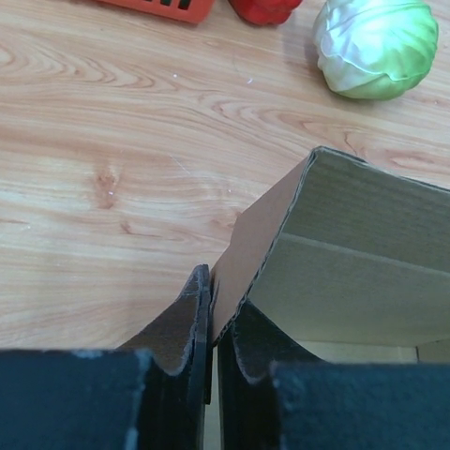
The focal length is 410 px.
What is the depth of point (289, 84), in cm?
35.4
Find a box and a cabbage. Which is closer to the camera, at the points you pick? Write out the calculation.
Box: pixel (401, 274), depth ~ 14.6 cm
Cabbage: pixel (377, 35), depth ~ 30.3 cm
Compare the depths: 14.6 < 30.3
Closer to the camera: box
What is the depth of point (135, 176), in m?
0.275
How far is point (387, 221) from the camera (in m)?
0.109
